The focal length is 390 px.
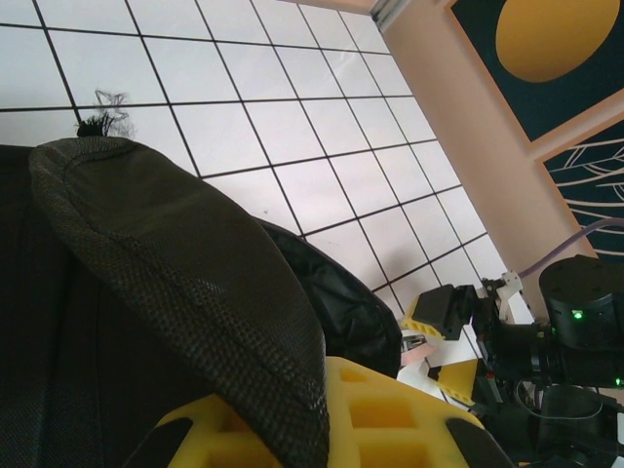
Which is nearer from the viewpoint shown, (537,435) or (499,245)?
(537,435)

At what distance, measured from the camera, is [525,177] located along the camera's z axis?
71.9cm

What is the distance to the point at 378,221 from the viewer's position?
567 mm

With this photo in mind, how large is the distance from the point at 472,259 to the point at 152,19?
0.597m

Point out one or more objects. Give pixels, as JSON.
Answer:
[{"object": "backpack", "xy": [195, 283]}]

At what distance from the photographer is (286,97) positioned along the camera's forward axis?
0.564 m

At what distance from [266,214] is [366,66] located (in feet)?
1.331

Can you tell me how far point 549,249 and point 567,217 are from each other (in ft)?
0.221

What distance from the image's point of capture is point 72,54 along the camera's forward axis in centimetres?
41.3

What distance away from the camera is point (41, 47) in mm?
397

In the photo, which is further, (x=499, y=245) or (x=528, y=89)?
(x=499, y=245)

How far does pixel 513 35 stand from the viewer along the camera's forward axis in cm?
68.2

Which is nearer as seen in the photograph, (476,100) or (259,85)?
(259,85)

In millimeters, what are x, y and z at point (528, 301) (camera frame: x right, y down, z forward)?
(431, 129, 755)

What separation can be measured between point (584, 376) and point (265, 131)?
441 millimetres

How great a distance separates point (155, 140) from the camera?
0.426 meters

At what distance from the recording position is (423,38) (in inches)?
31.55

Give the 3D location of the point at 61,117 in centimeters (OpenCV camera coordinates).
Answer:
(-24.8, -11.9, 38.2)
